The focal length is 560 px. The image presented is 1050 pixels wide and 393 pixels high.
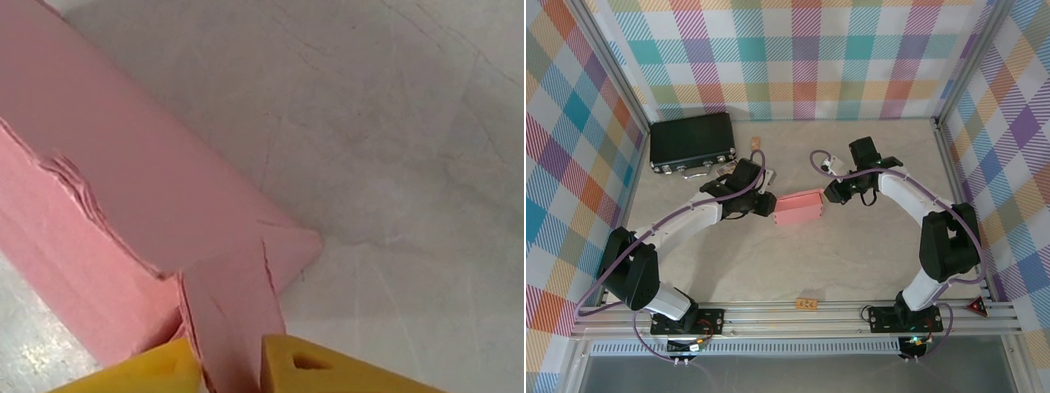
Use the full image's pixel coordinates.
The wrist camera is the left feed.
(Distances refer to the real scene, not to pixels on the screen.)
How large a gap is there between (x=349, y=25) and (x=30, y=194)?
14.5cm

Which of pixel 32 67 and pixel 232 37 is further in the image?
pixel 232 37

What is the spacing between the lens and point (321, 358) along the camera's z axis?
3.30 inches

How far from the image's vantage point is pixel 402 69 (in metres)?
0.210

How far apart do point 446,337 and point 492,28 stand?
0.112m

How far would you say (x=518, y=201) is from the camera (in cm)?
19.8

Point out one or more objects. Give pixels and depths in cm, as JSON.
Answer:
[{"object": "paper box", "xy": [20, 107], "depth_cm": 10.0}]

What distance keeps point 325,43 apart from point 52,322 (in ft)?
0.515

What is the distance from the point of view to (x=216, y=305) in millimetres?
88

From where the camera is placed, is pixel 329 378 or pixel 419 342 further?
pixel 419 342

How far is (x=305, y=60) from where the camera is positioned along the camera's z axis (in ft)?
0.713

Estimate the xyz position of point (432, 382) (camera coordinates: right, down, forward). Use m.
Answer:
(0.057, 0.063, 0.197)

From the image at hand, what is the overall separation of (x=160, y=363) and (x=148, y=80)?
0.547 ft

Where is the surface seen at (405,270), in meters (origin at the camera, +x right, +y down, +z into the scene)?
(0.050, 0.026, 0.203)

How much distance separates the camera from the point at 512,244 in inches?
7.78

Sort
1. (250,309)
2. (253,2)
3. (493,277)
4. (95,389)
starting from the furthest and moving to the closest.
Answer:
(253,2) → (493,277) → (250,309) → (95,389)

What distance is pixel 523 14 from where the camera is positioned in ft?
0.670

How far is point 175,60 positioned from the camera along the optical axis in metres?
0.227
